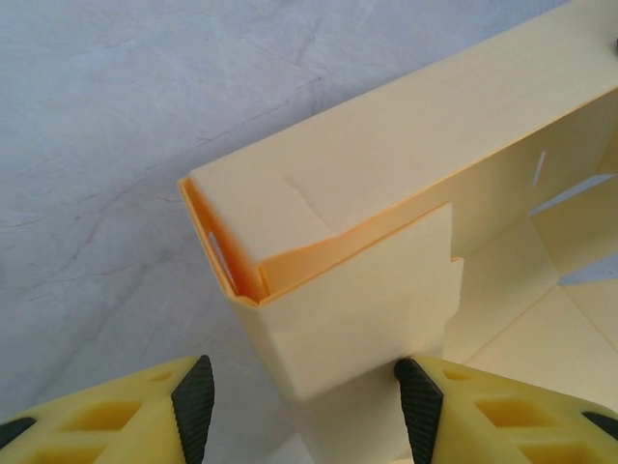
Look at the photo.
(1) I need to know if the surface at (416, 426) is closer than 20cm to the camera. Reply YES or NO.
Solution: YES
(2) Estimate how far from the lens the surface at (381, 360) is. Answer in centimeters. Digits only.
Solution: 9.1
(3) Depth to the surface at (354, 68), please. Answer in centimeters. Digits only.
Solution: 27.2
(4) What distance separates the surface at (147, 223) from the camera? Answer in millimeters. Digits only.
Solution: 172
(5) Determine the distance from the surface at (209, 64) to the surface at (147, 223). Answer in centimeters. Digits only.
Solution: 11.5
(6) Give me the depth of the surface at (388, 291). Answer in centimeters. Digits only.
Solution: 8.0
